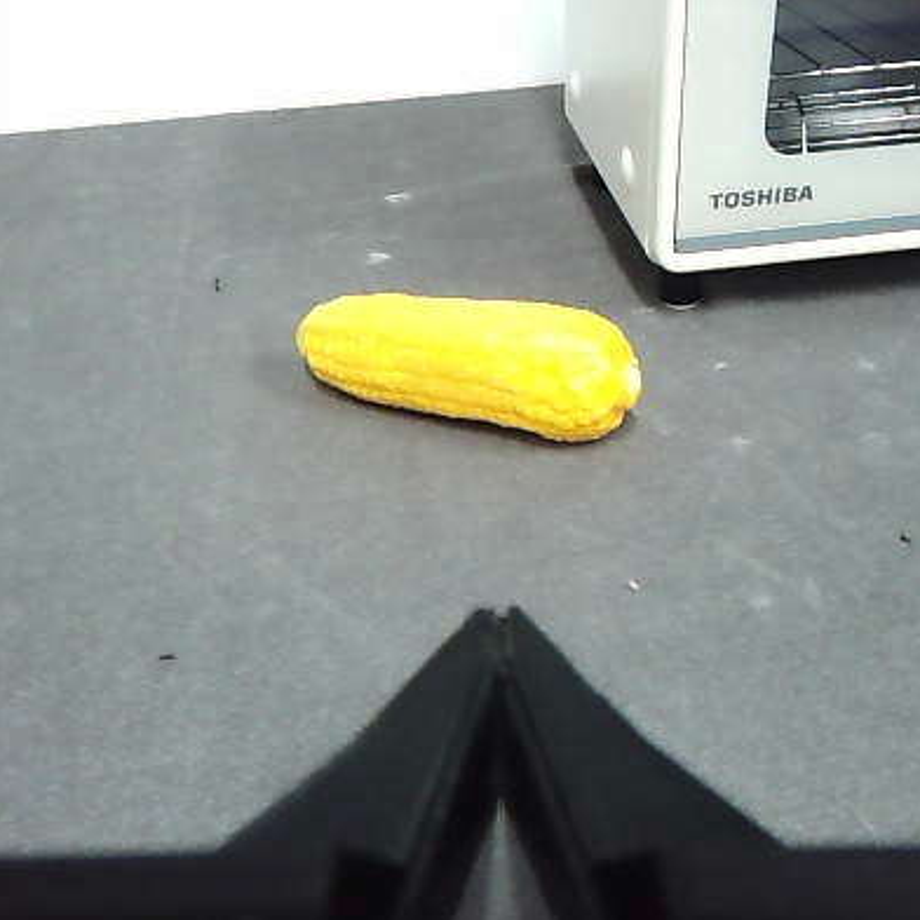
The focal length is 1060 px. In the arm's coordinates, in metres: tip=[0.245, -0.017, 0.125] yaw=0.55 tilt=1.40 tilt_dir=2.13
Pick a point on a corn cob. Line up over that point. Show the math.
Corn cob: pixel (468, 364)
Where the gripper would land: below the image
Gap right in the image: about -0.014 m
Gap up in the image: about 0.233 m
Image right, in the arm's axes = (cos(yaw), sin(yaw)) = (cos(0.55), sin(0.55)) = (0.853, 0.523)
Image up, in the arm's axes = (-sin(yaw), cos(yaw)) = (-0.523, 0.853)
Move = gap right * image right + gap up * image up = -0.014 * (0.853, 0.523) + 0.233 * (-0.523, 0.853) = (-0.134, 0.191) m
New position = tip + move = (0.245, -0.017) + (-0.134, 0.191) = (0.111, 0.174) m
Length of the move = sqrt((-0.134)^2 + 0.191^2) = 0.233 m
Lined up to begin with (within 0.02 m)? 0.233 >= 0.02, so no
